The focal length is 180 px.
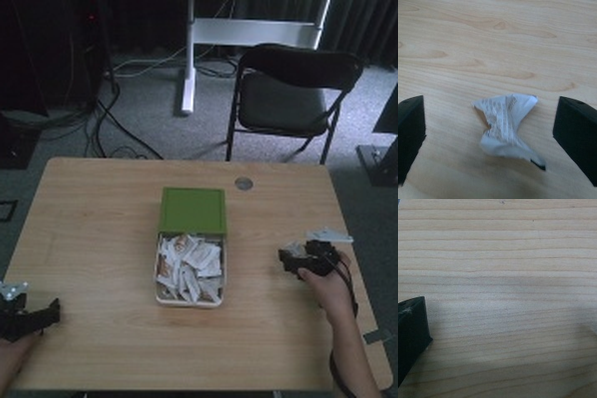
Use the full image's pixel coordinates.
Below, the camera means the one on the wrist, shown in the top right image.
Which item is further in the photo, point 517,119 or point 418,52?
point 418,52

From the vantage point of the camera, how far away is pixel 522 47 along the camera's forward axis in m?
0.181

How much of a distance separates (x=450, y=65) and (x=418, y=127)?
9.2 centimetres

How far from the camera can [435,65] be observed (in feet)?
0.531

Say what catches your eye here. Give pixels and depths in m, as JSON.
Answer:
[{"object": "wooden table", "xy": [527, 46], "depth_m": 0.182}, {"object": "crumpled white packet", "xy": [507, 122], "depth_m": 0.108}]

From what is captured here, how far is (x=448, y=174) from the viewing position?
11.3 cm

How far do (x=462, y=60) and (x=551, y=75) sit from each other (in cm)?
8.1

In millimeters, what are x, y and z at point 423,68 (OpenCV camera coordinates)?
(-68, -29, 160)

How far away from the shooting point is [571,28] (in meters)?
0.200

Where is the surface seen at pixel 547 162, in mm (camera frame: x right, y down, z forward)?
(32, 41, 123)

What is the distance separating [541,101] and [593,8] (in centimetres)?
14.7

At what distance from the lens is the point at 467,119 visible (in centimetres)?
13.5

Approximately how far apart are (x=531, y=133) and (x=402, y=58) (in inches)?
5.37

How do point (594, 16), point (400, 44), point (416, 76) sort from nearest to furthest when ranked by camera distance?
point (416, 76) → point (400, 44) → point (594, 16)

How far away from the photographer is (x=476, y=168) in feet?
0.383

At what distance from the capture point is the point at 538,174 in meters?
0.118

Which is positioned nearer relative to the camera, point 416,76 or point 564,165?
point 564,165

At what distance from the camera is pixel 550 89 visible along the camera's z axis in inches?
6.12
